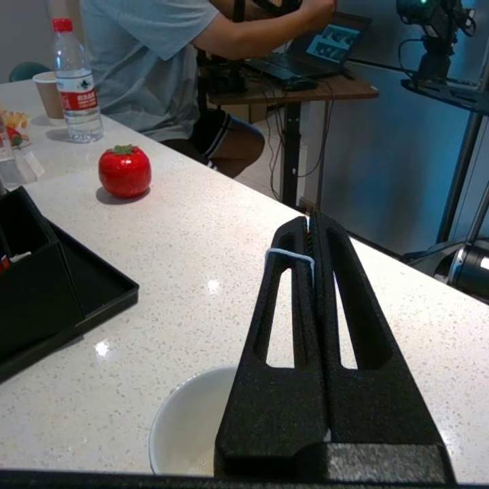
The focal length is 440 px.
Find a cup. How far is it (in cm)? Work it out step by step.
Location: (46, 82)
Edges: (42, 73), (59, 118)
Apparent span = √((59 − 42)² + (118 − 73)²) = 48 px
True span ≈ 9.3 cm
Depth = focal length × true span / apparent span = 440 × 9.3 / 48 = 85.3 cm
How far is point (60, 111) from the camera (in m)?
0.90
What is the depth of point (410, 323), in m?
0.44
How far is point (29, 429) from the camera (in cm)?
34.9
